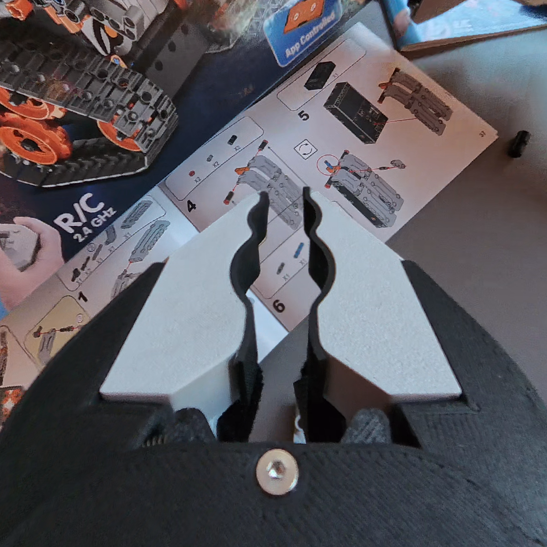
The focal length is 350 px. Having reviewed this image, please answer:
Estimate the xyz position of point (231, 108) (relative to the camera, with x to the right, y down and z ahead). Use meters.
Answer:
(-0.023, -0.093, 0.187)

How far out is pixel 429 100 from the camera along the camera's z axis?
8.59 inches

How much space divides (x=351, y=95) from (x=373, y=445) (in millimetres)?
225

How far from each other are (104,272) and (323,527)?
18.5 cm

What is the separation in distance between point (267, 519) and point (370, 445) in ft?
0.057

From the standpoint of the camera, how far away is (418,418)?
0.208 ft

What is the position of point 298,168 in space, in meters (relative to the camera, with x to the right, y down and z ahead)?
(0.016, -0.068, 0.216)

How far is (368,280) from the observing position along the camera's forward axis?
89mm

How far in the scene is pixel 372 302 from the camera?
0.084m

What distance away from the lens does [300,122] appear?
22.1 centimetres

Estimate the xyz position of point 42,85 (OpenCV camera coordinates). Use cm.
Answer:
(-9.6, -8.0, 14.3)

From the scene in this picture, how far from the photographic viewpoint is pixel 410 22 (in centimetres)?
22.0

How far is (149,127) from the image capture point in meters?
0.172

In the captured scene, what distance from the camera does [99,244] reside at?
0.205m

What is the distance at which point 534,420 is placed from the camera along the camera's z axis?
0.203ft
